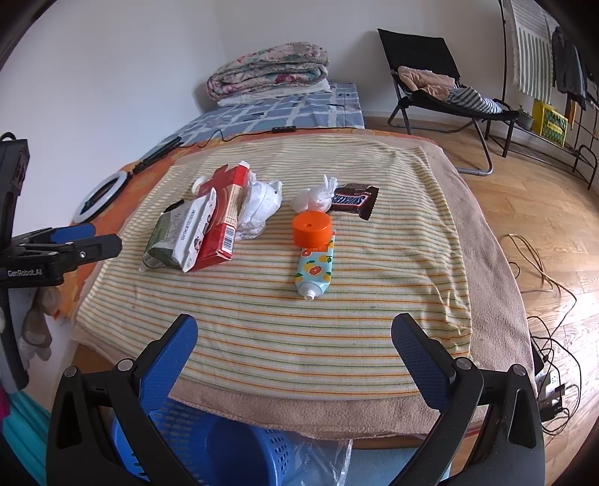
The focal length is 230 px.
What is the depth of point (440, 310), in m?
0.188
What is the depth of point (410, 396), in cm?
14.7
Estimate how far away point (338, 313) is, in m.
0.208
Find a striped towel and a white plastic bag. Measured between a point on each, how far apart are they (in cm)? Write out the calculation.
Striped towel: at (265, 341), depth ≈ 20.0 cm
White plastic bag: at (317, 198), depth ≈ 25.7 cm
Offset across the image ≈ 15.3 cm
Depth offset = 25.7 - 20.0 = 5.7 cm
Straight-line distance = √(offset across the image² + depth offset²) = √(15.3² + 5.7²) = 16.3 cm
